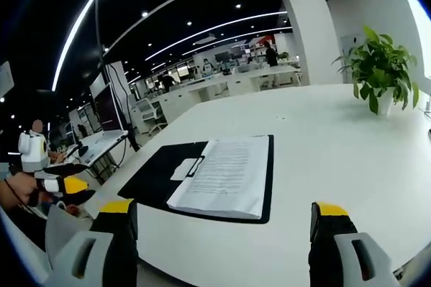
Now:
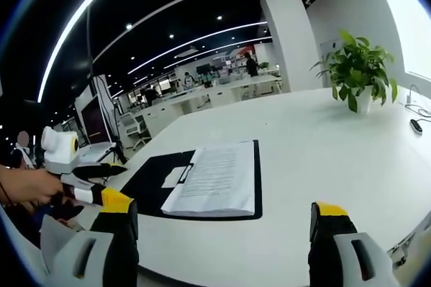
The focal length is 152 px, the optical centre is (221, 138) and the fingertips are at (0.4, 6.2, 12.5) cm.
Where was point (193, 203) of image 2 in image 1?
[200, 201]
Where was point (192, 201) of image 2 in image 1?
[199, 197]
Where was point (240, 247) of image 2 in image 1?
[243, 251]
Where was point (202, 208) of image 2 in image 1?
[209, 206]
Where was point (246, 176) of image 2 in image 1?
[257, 175]
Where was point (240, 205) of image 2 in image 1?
[248, 207]
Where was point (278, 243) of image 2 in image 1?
[281, 252]
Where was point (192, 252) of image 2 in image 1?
[194, 252]
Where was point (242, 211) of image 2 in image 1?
[249, 215]
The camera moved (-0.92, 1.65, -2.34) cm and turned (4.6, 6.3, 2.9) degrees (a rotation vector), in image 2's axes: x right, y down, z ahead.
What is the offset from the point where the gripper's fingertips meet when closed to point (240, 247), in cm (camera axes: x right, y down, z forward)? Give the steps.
Match in image 1: (243, 251)
Lens distortion: too large to triangulate
Depth by eye ≈ 20.6 cm
Right of the camera ≈ 3.2 cm
Down from the camera ≈ 18.2 cm
Offset = (right, down, depth) − fingertips = (3.2, 18.2, 20.6) − (0.4, 6.2, 12.5) = (2.8, 12.0, 8.1) cm
Between the fingers? no
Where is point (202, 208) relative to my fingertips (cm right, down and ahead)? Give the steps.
Match in image 1: (209, 206)
Lens distortion: small
With the camera's turn undone = (209, 206) rotated by (-4.6, -6.3, -2.9) degrees = (195, 223)
Disparity in y = 223 − 208 = 15 px
Pixels from centre = 223 − 138 = 85 px
Depth = (focal length × move down − pixels from centre × move ahead) ÷ disparity = (152 × 1.65 − 85 × (-2.34)) ÷ 15 = (250.8 − (-198.9)) ÷ 15 = 449.7 ÷ 15 = 30.0 cm
Right of the camera ≈ -4.0 cm
Down from the camera ≈ 15.0 cm
Offset = (right, down, depth) − fingertips = (-4.0, 15.0, 30.0) − (0.4, 6.2, 12.5) = (-4.4, 8.8, 17.5) cm
Between the fingers? no
